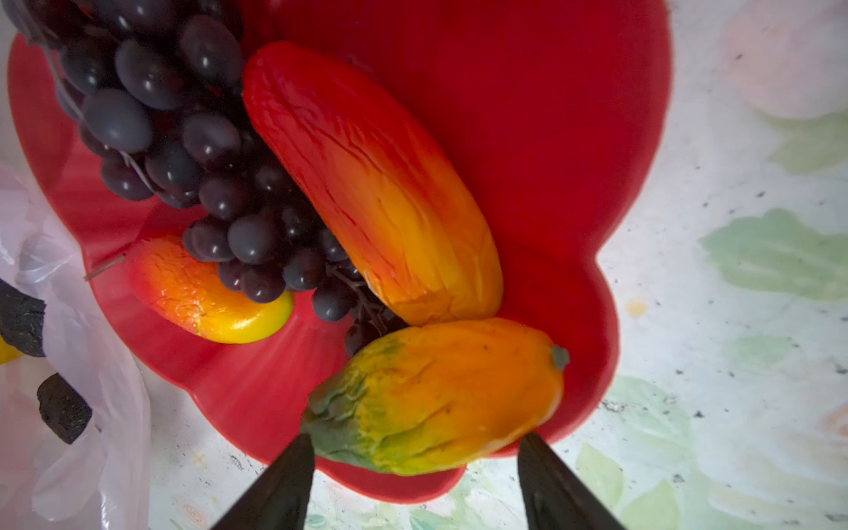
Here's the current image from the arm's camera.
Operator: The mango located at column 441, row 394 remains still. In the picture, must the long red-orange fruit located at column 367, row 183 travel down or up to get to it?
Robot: down
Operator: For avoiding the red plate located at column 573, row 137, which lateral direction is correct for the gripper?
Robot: left
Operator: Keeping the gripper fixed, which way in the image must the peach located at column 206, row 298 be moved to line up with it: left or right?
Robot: right
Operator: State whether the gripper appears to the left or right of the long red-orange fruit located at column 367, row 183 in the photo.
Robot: right
